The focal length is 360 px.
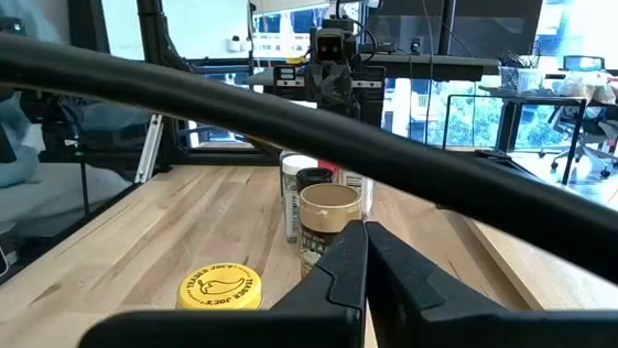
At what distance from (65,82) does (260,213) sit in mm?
502

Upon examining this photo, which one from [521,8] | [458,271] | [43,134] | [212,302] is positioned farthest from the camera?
[521,8]

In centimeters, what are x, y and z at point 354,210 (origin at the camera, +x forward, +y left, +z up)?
(31.2, -4.0, -3.3)

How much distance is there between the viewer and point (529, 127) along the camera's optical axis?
272.3 centimetres

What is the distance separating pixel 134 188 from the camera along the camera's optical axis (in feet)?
2.094

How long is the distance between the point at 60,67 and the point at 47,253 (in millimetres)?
495

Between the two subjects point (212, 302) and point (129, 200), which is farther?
point (129, 200)

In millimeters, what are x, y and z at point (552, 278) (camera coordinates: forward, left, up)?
(306, -221, -94)

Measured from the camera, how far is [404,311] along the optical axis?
0.065 metres

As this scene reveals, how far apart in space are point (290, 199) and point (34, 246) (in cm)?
31.2

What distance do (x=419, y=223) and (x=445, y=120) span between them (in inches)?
93.46

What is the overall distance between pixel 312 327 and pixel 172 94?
1.42 inches

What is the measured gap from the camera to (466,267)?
0.404 m

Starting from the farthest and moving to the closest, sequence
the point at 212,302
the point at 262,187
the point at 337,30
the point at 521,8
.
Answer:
1. the point at 521,8
2. the point at 262,187
3. the point at 337,30
4. the point at 212,302

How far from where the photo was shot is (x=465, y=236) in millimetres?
470

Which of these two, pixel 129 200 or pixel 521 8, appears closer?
pixel 129 200

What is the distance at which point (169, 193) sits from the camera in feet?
2.040

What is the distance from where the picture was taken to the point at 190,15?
8.722 feet

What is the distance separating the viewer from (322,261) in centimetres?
7.6

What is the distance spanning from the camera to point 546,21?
9.200 ft

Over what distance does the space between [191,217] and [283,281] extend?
214 millimetres

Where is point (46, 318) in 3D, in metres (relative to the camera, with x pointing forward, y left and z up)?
(0.339, 0.240, -0.133)

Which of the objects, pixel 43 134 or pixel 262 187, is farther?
pixel 43 134
